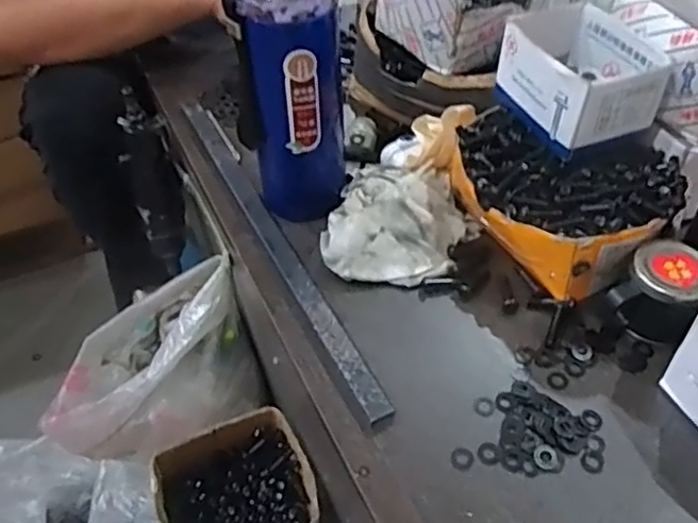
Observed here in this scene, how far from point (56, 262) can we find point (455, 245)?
1.11 meters

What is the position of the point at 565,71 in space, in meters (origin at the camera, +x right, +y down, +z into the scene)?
(0.164, -0.142, 0.482)

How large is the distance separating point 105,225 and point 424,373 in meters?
0.57

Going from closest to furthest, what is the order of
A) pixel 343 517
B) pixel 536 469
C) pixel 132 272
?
pixel 536 469 → pixel 343 517 → pixel 132 272

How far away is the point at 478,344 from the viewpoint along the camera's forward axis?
49.6 cm

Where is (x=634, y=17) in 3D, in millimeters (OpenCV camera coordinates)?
(236, -201, 526)

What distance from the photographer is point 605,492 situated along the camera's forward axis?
0.41 metres

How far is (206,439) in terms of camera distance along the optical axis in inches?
25.12

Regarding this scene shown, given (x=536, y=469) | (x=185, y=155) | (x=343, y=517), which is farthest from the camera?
(x=185, y=155)

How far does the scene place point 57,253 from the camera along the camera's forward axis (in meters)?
1.40

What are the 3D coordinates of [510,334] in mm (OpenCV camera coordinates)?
(128, 58, 500)

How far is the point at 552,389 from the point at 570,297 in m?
0.08

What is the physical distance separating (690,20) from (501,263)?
232 millimetres

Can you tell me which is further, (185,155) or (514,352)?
(185,155)

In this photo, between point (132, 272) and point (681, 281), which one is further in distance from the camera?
point (132, 272)

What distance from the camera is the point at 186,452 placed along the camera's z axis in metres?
0.64

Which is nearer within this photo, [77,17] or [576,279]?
[576,279]

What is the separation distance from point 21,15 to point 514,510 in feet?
2.36

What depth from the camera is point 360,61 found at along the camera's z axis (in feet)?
2.35

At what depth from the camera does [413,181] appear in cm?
57.7

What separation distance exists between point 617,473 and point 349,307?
232 millimetres

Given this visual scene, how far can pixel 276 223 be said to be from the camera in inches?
23.21

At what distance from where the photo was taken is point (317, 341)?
496mm
